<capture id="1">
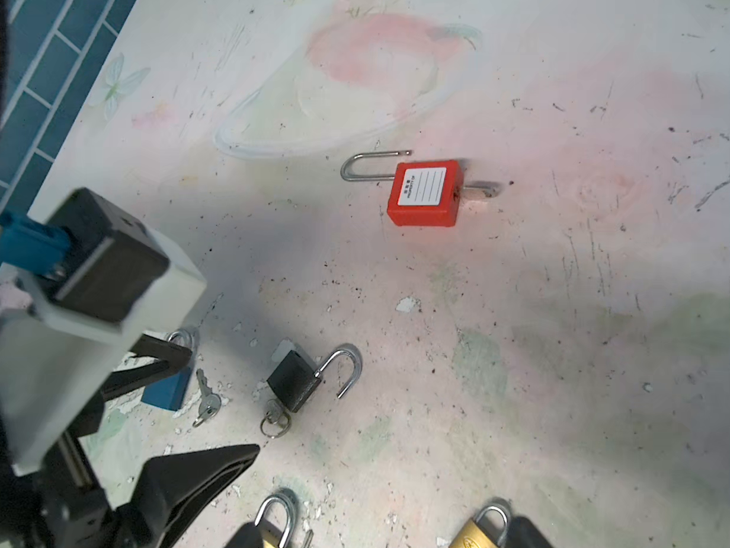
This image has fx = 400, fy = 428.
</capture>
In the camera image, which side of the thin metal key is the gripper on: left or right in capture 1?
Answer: right
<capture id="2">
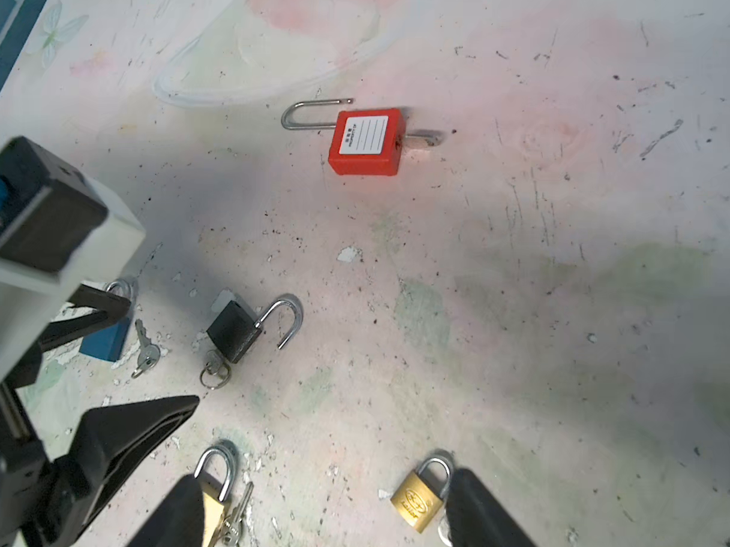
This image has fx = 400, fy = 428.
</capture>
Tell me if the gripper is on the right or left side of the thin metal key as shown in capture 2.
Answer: right
